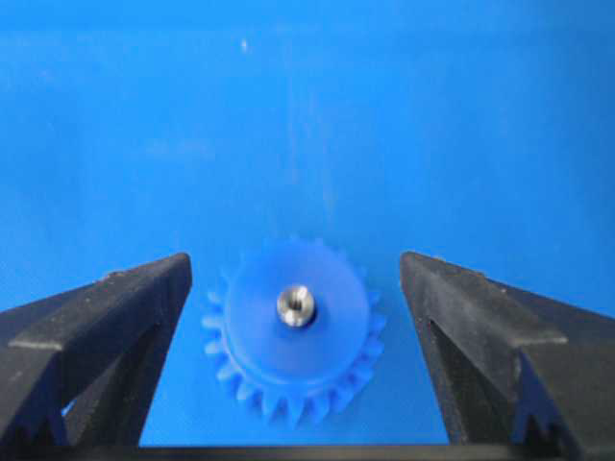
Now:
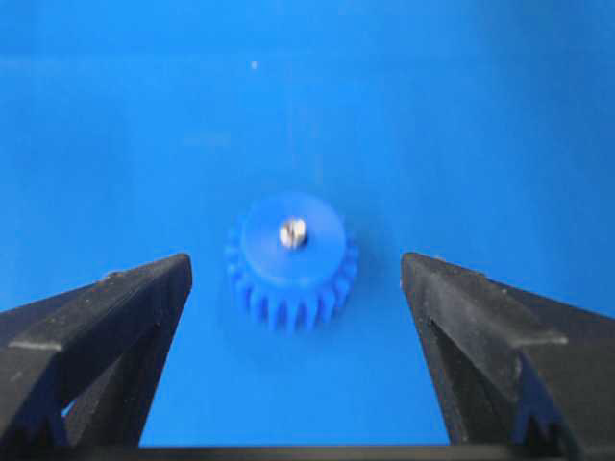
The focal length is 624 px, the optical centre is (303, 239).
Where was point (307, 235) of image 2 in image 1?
[316, 310]
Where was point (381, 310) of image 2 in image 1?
[414, 392]
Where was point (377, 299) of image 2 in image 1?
[407, 375]
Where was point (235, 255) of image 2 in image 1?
[218, 326]
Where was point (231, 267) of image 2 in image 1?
[210, 345]
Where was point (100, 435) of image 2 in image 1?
on the gripper
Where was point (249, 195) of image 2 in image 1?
[238, 227]
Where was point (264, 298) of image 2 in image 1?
[257, 391]
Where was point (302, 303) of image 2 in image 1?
[308, 399]
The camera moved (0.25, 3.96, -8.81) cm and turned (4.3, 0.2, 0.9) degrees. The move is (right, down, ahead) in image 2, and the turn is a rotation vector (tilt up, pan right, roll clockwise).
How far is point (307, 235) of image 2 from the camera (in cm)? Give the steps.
In image 1: (316, 310)
Lens distortion: small
Corrected for the turn = (316, 310) rotated by (-4.3, -0.2, -0.9) degrees = (315, 358)
Parallax in y = 358 − 235 = 123 px
Pixels from centre = 358 − 239 = 119 px
Depth = (focal length × move down − pixels from centre × move ahead) / parallax = (624 × 3.96 − 119 × (-8.81)) / 123 = (2471.04 − (-1048.39)) / 123 = 3519.43 / 123 = 28.6 cm
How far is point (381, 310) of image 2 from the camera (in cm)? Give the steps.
In image 1: (414, 392)
Lens distortion: small
Corrected for the turn = (414, 392) rotated by (-4.3, -0.2, -0.9) degrees = (417, 441)
Parallax in y = 441 − 310 = 131 px
Pixels from centre = 441 − 239 = 202 px
Depth = (focal length × move down − pixels from centre × move ahead) / parallax = (624 × 3.96 − 202 × (-8.81)) / 131 = (2471.04 − (-1779.62)) / 131 = 4250.66 / 131 = 32.4 cm
